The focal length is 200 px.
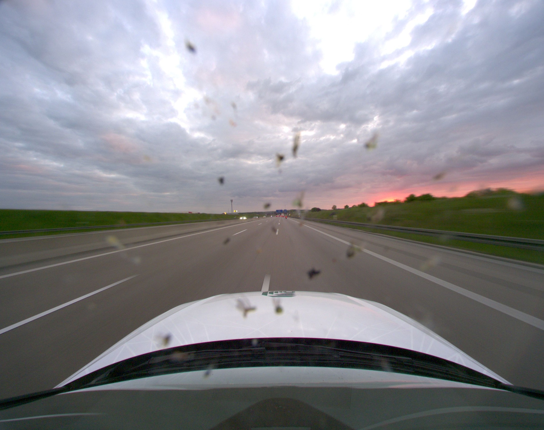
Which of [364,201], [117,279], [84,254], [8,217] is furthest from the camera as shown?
[364,201]

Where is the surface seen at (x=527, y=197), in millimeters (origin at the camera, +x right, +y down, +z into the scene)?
(11700, -764, 9443)

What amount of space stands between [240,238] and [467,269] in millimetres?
10932

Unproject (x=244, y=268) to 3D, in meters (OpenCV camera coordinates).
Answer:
(-0.88, 1.53, 5.78)

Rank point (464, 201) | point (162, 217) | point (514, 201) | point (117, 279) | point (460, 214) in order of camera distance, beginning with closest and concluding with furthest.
1. point (117, 279)
2. point (514, 201)
3. point (460, 214)
4. point (464, 201)
5. point (162, 217)

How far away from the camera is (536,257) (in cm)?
603

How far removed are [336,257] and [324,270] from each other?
5.74ft

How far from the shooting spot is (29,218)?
86.2ft

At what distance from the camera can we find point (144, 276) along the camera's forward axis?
5.20 meters

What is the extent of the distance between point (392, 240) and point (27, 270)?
1460cm

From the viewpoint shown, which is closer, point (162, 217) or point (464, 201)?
point (464, 201)

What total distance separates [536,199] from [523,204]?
44cm

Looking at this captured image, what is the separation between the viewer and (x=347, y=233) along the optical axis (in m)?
15.4

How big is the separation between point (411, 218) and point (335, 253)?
10.7 m

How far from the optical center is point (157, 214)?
5476 cm

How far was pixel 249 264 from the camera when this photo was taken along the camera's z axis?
6266 mm

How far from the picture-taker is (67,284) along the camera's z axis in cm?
461

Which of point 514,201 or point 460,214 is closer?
point 514,201

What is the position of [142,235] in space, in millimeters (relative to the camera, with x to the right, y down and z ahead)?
(-8499, 1347, 12979)

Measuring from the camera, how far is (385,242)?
10.3 meters

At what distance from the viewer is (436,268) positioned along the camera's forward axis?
17.9 feet

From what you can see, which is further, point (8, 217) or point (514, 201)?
point (8, 217)

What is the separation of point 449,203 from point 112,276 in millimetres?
18441
